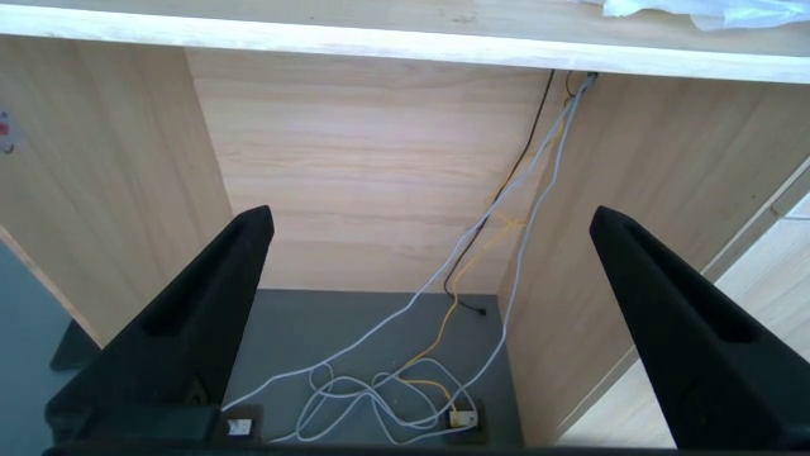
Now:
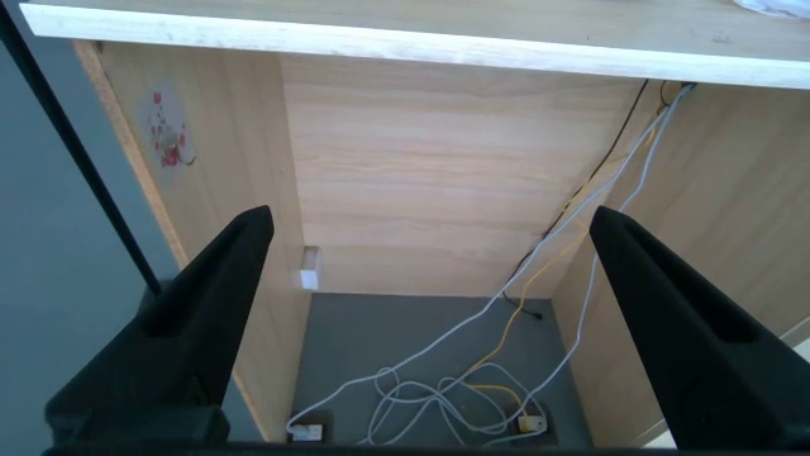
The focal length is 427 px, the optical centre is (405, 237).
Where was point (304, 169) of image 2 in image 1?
[228, 163]
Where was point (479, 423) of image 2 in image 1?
[409, 418]
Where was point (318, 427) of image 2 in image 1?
[247, 422]
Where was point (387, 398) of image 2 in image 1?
[319, 393]
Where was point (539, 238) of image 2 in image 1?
[474, 233]
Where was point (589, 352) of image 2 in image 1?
[522, 348]
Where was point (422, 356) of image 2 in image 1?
[359, 351]
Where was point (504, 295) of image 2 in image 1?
[445, 291]
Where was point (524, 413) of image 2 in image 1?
[453, 408]
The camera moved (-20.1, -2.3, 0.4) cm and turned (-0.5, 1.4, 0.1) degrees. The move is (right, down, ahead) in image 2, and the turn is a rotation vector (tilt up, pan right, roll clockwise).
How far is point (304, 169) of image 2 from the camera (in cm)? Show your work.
Match in image 1: (228, 163)
Lens distortion: small
Corrected for the turn = (228, 163) rotated by (0.5, -1.4, -0.1) degrees = (215, 159)
Shift in x = 215 - 304 = -89 px
Pixels from centre = 215 - 405 = -190 px
Depth = (focal length * move right - pixels from centre * move ahead) / shift = (427 * (-20.1) - (-190) * 0.4) / (-89) = (-8582.7 - (-76)) / (-89) = -8506.7 / (-89) = 95.6 cm
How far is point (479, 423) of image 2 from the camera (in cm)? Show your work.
Match in image 1: (409, 418)
Lens distortion: small
Corrected for the turn = (409, 418) rotated by (0.5, -1.4, -0.1) degrees = (399, 414)
Shift in x = 399 - 479 = -80 px
Pixels from centre = 399 - 405 = -6 px
Depth = (focal length * move right - pixels from centre * move ahead) / shift = (427 * (-20.1) - (-6) * 0.4) / (-80) = (-8582.7 - (-2.4)) / (-80) = -8580.3 / (-80) = 107.3 cm
